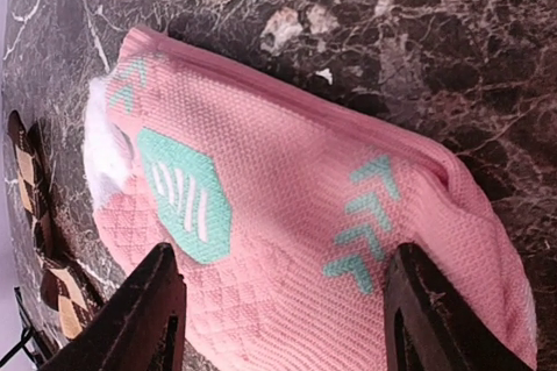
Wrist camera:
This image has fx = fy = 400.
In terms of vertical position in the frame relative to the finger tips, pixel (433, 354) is further down.
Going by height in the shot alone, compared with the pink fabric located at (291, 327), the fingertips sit higher.
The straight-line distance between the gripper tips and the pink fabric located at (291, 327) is 3.3 cm.
